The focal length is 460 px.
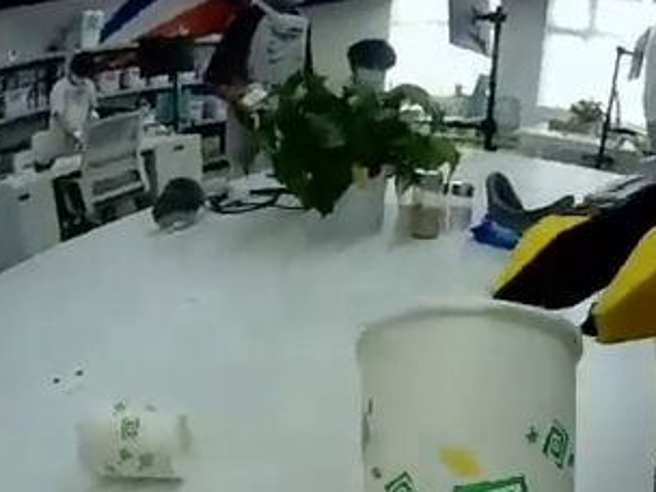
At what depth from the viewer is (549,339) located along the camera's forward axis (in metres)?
0.093

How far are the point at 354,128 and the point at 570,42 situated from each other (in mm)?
5280

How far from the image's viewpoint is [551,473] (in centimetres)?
8.0

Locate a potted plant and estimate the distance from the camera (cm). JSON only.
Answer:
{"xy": [335, 132], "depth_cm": 74.5}

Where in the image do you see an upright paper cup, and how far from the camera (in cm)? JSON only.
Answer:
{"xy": [469, 477], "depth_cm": 8.0}

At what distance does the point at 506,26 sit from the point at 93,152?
4838mm

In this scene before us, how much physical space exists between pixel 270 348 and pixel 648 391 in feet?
1.392

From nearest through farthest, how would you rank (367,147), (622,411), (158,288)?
(622,411), (158,288), (367,147)

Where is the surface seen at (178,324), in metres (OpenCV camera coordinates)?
(-0.203, 0.094, 0.580)

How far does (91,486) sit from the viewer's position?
1.063ft

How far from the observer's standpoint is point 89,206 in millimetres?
2623

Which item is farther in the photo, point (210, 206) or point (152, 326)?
point (210, 206)

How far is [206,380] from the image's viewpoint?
461 mm

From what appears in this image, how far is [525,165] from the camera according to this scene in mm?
1626

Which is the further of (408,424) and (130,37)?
(130,37)

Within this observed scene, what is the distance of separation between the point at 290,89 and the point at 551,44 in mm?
5228

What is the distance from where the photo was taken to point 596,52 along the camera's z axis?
445.3 centimetres

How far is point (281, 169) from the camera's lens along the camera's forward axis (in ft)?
2.849

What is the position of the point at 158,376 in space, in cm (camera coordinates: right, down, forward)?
(-19.7, 13.3, 47.4)
